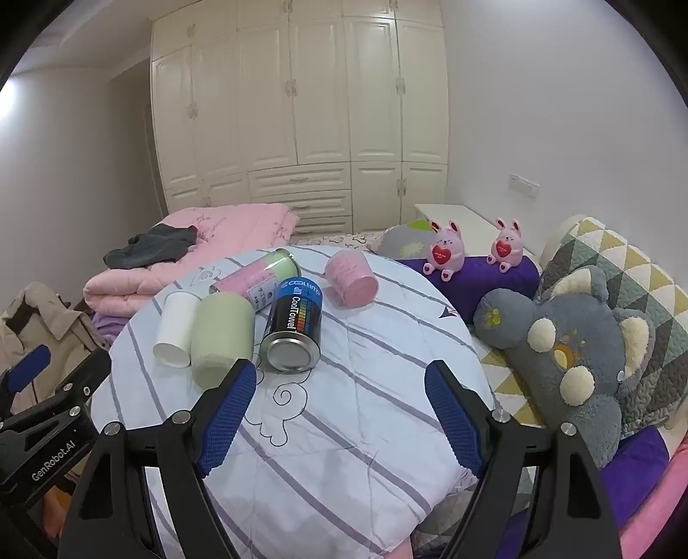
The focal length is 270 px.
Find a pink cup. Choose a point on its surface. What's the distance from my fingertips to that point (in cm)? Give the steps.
Where the fingertips would meet: at (341, 368), depth ~ 12.9 cm
Pink cup: at (349, 274), depth ~ 36.1 cm
Ahead = object depth - fingertip depth = 36.1 - 12.9 = 23.2 cm
Right of the fingertips ~ 1.3 cm
Down from the fingertips ~ -6.4 cm
Total distance = sqrt(ahead**2 + right**2 + down**2) = sqrt(23.2**2 + 1.3**2 + (-6.4)**2) = 24.1 cm
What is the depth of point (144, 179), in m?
2.522
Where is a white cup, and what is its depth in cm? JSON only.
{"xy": [173, 344], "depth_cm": 26.4}
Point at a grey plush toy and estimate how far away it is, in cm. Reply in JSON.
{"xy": [553, 338], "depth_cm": 49.5}
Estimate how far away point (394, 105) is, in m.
1.557
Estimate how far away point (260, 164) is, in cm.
177.5
